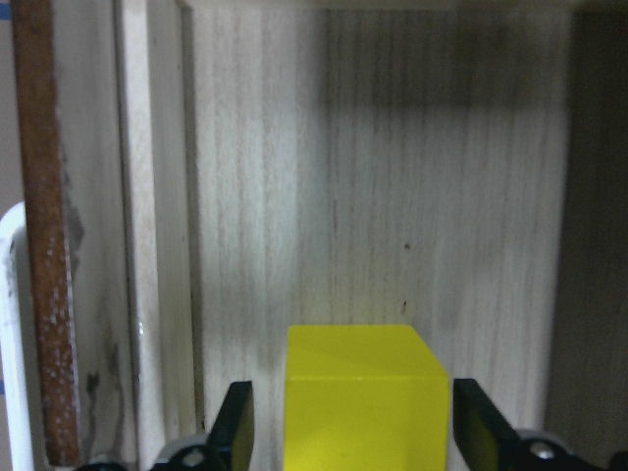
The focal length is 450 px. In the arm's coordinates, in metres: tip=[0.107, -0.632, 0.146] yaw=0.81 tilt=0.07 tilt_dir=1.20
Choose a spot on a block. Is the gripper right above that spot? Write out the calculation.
Block: pixel (367, 387)
Going straight down, the gripper lands at: (351, 400)
Gap right in the picture ≈ 0.001 m
Gap up in the picture ≈ 0.016 m
Picture right, in the arm's axes = (cos(yaw), sin(yaw)) = (cos(0.81), sin(0.81)) = (0.689, 0.724)
Picture up, in the arm's axes = (-sin(yaw), cos(yaw)) = (-0.724, 0.689)
Move = gap right × picture right + gap up × picture up = 0.001 × (0.689, 0.724) + 0.016 × (-0.724, 0.689) = (-0.011, 0.012) m
New position = tip + move = (0.107, -0.632) + (-0.011, 0.012) = (0.096, -0.620) m
Length of the move = √((-0.011)² + 0.012²) = 0.016 m
Lined up (within 0.02 m)? 0.016 < 0.02, so yes
